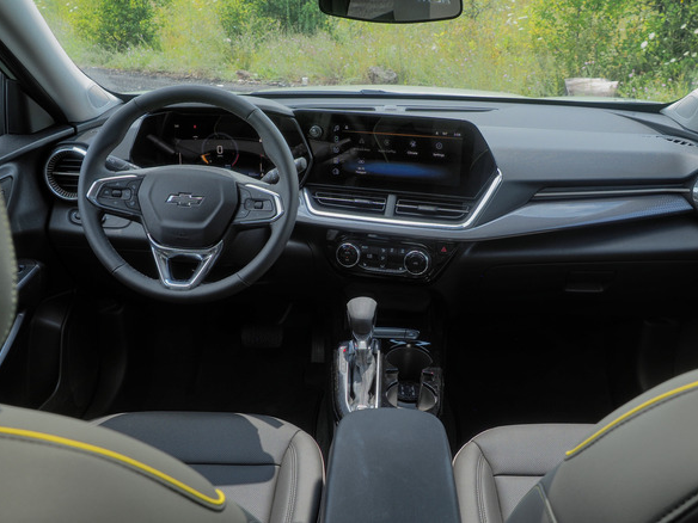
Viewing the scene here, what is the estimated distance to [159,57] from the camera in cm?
265

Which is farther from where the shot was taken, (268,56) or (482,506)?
(268,56)

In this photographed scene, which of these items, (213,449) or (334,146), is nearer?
(213,449)

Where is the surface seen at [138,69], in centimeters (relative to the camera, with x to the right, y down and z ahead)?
(-85, -77, 266)

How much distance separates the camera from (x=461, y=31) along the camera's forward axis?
2531mm

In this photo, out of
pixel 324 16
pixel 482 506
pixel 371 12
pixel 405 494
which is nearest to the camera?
pixel 405 494

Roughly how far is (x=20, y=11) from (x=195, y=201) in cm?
92

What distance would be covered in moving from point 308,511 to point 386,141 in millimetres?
1379

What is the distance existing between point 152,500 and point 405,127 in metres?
1.80

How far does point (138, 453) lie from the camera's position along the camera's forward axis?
68 centimetres

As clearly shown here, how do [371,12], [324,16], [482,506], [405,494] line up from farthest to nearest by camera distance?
[324,16] → [371,12] → [482,506] → [405,494]

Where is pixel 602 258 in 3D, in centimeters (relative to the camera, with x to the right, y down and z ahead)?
(86, -1, 218)

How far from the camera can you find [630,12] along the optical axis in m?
2.72

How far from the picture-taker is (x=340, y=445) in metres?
1.16

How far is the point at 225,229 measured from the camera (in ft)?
5.77

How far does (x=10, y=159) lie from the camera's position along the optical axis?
7.17 ft

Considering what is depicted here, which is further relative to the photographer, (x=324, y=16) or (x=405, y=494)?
(x=324, y=16)

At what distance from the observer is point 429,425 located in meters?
1.22

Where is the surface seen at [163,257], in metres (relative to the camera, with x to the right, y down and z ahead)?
(-0.49, -0.01, 1.75)

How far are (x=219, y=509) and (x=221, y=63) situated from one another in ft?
7.01

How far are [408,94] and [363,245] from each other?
655 millimetres

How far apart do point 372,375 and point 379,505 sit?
1.20 meters

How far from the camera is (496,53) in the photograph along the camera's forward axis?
2.58 m
